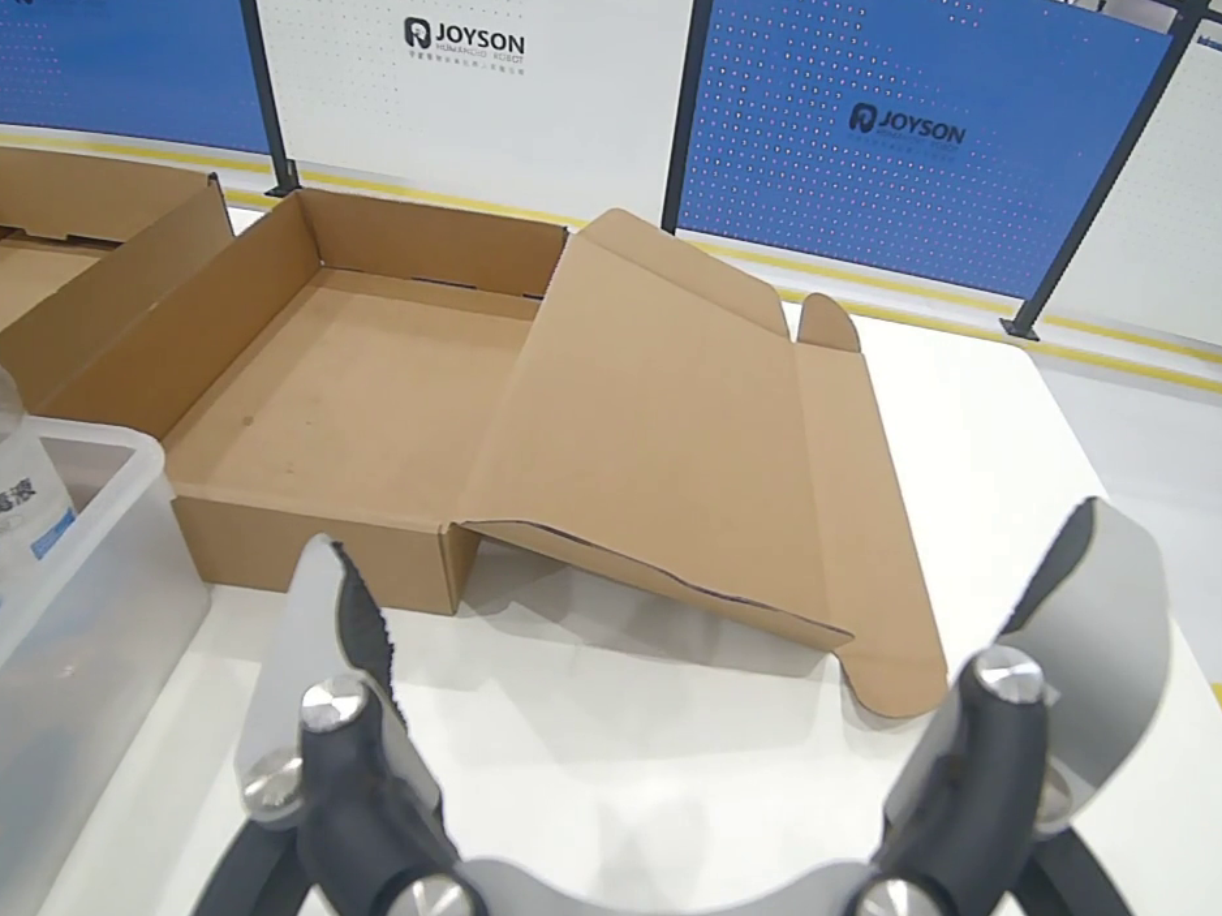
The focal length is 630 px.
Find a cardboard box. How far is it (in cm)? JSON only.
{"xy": [369, 374], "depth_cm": 42.7}
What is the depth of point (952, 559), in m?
0.396
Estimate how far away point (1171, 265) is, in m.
2.231
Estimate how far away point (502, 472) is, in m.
0.297
